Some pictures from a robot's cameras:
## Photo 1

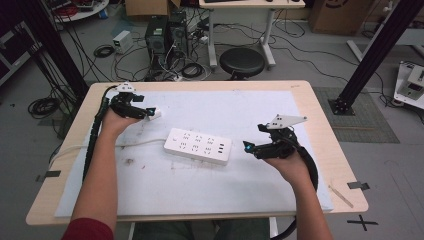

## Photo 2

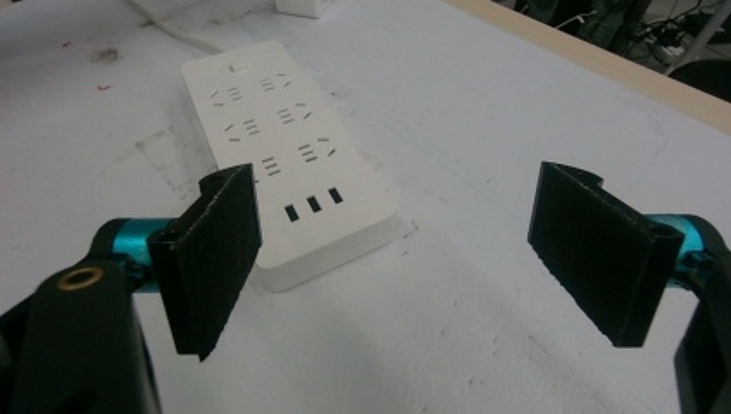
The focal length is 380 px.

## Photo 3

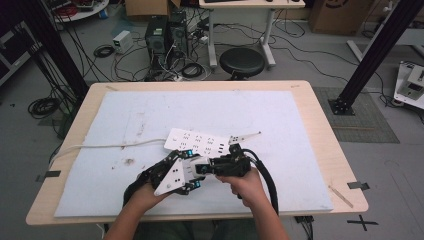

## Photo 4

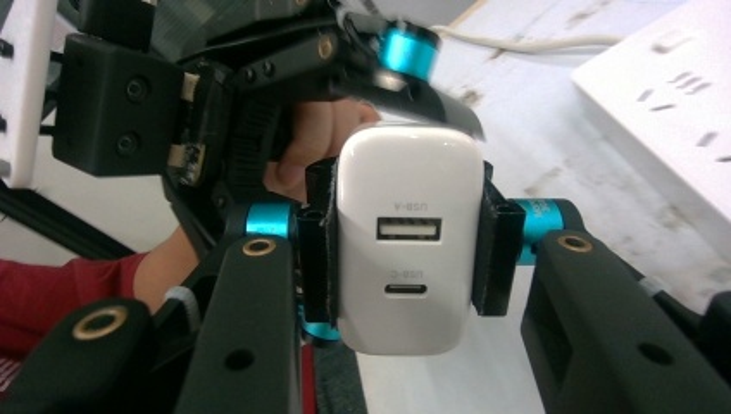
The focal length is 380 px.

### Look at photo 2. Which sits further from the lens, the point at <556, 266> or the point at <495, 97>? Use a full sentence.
Of the point at <495, 97> and the point at <556, 266>, the more remote from the camera is the point at <495, 97>.

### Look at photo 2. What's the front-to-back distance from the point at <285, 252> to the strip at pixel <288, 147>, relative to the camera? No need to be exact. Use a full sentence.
The strip at pixel <288, 147> is farther from the camera than the point at <285, 252> by 47 millimeters.

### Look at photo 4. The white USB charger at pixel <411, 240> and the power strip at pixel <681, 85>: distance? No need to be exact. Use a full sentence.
The direct distance between the white USB charger at pixel <411, 240> and the power strip at pixel <681, 85> works out to 167 millimeters.

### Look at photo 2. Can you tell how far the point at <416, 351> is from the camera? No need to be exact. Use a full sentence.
The point at <416, 351> appears at a camera distance of 198 millimeters.

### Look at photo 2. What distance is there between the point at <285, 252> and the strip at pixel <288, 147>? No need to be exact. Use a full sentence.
Between the point at <285, 252> and the strip at pixel <288, 147>, the distance is 80 millimeters.

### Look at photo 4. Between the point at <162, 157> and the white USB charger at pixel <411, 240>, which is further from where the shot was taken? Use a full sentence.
Measured from the camera, the farther of the white USB charger at pixel <411, 240> and the point at <162, 157> is the point at <162, 157>.

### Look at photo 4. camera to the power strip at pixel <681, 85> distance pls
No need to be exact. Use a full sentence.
The distance between the lens and the power strip at pixel <681, 85> is 168 millimeters.

